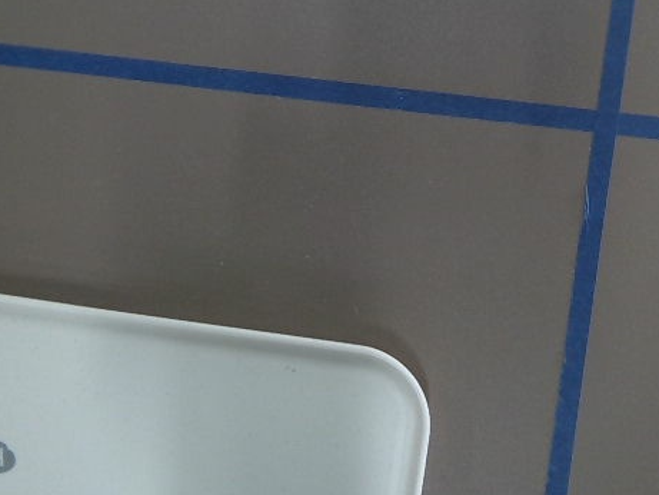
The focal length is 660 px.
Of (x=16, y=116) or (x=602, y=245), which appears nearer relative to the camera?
(x=602, y=245)

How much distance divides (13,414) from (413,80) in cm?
24.5

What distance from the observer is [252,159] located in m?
0.31

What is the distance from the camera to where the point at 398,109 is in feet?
0.98

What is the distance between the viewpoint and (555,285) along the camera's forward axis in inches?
11.66

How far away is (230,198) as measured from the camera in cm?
30.9

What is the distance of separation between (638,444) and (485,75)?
0.18 m

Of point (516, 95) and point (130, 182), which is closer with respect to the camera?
point (516, 95)

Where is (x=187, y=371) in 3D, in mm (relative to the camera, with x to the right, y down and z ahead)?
(-66, 57, 312)

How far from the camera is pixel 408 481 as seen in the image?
0.30 m

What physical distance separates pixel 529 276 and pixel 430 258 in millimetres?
46

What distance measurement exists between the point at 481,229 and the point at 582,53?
91 mm

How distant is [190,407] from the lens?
313 mm

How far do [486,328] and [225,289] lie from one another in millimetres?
122

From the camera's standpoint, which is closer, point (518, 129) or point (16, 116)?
point (518, 129)

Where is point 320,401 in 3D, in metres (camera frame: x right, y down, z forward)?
(-0.004, 0.071, 0.306)

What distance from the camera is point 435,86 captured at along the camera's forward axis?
296mm

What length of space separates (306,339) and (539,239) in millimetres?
116

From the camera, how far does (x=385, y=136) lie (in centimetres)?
30.0

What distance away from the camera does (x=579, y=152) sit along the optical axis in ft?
0.96

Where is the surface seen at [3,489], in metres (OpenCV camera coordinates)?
(-0.156, 0.116, 0.325)
